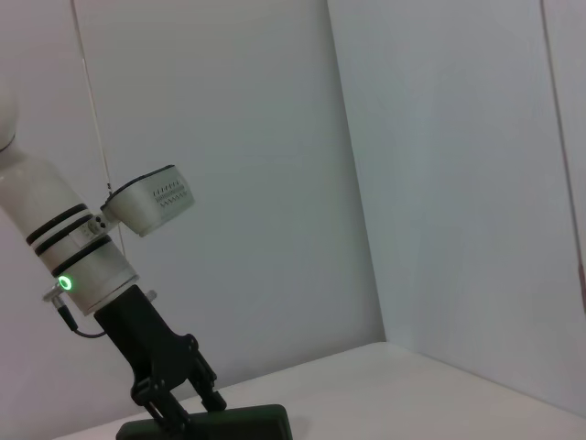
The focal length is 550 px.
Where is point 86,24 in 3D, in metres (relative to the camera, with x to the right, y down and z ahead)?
(-0.280, -0.259, 0.736)

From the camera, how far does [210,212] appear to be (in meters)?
0.807

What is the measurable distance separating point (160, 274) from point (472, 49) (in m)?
0.504

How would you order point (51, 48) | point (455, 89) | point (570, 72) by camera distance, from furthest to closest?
point (51, 48) > point (455, 89) > point (570, 72)

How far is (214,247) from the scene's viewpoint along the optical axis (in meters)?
0.813

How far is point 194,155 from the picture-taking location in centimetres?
79.3

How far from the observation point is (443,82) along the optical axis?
0.594 meters

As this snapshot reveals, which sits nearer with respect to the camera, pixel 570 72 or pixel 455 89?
pixel 570 72

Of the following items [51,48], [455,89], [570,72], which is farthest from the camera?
[51,48]

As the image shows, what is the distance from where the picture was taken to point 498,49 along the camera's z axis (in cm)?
51.5

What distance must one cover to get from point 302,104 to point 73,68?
12.49 inches

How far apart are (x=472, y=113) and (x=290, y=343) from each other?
0.459m

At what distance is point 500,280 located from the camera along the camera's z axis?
1.895 ft

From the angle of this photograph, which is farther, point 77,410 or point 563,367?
point 77,410

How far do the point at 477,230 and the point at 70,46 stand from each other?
56.2cm

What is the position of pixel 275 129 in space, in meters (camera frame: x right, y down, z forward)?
(-0.036, -0.137, 0.825)

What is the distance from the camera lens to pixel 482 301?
2.009 ft

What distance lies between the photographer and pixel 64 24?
72.8 cm

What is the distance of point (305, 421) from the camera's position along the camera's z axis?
63.3 cm

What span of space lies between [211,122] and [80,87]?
0.582 ft

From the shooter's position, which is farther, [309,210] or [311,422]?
[309,210]

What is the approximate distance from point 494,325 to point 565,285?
118 mm

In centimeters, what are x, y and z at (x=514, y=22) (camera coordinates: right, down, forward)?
(18.9, -17.5, 49.2)
